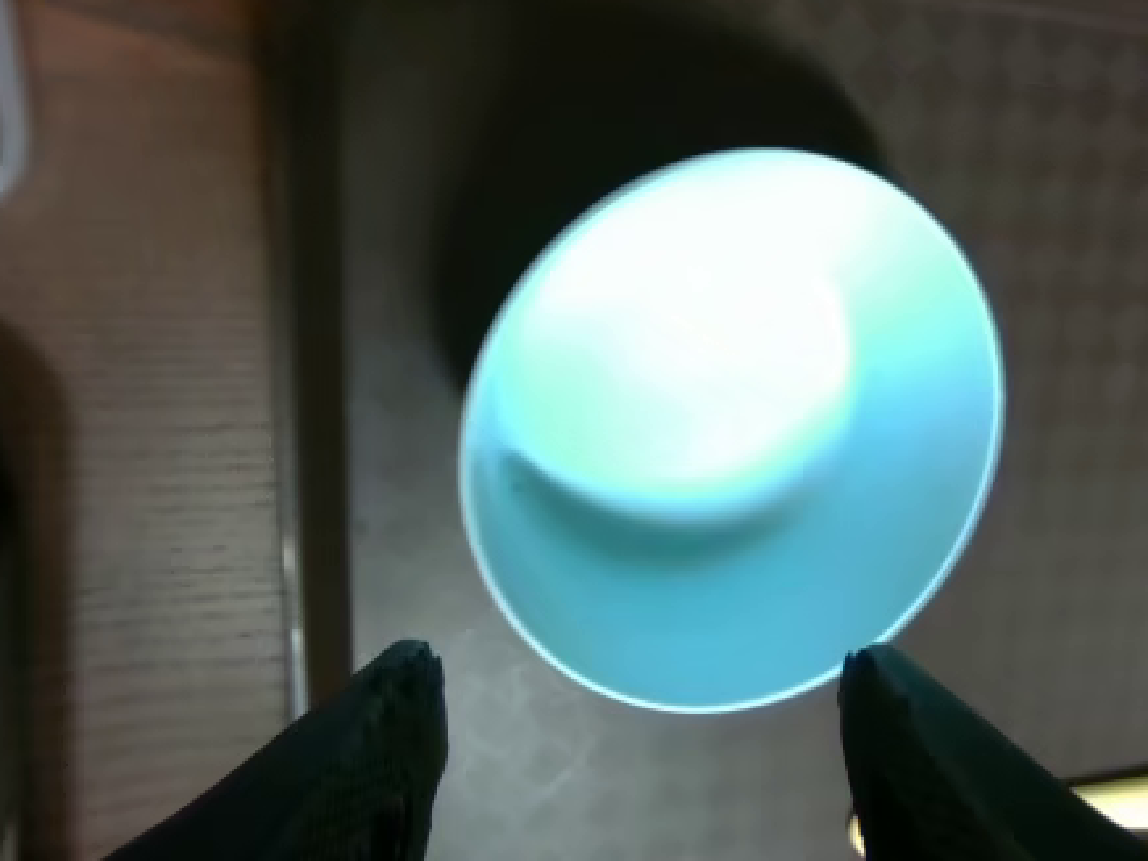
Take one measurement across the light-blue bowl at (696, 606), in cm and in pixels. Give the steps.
Physical span ≈ 11.7 cm
Edges: (525, 638), (938, 225)
Apparent span = √((938 − 525)² + (638 − 225)²) = 584 px
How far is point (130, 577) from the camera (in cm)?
19.2
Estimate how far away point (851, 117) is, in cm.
21.6
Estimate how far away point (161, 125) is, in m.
0.173
